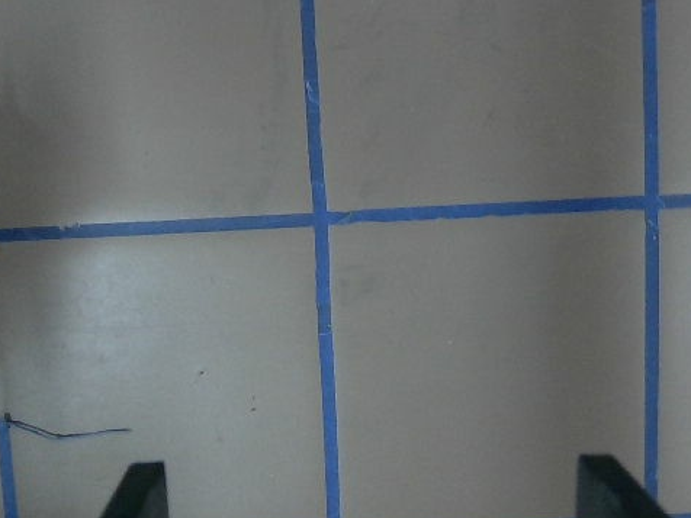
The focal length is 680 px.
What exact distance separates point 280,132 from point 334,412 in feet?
0.692

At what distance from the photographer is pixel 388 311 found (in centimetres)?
50.0

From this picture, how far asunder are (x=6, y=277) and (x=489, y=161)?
363 mm

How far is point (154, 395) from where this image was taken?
1.653ft

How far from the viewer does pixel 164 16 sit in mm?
467

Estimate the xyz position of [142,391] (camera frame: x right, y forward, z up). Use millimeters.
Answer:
(-151, 503, -99)

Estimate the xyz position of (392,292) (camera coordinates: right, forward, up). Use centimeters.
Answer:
(3.4, 49.8, -2.4)

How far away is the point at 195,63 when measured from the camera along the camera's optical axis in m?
0.472

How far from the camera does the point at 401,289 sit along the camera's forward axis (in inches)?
19.60

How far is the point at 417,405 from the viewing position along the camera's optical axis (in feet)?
1.674

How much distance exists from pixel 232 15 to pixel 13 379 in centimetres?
31.4

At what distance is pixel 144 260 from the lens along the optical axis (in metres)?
0.490

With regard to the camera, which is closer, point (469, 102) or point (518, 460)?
point (469, 102)

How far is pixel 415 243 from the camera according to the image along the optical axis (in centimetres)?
49.4

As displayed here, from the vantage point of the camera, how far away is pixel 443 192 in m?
0.489

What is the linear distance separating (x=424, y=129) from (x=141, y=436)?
1.015ft

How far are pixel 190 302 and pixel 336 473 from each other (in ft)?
0.554

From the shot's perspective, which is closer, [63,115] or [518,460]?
[63,115]

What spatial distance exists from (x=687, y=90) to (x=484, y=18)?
154 mm

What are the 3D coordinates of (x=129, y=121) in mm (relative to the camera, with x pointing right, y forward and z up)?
(-155, 476, 99)
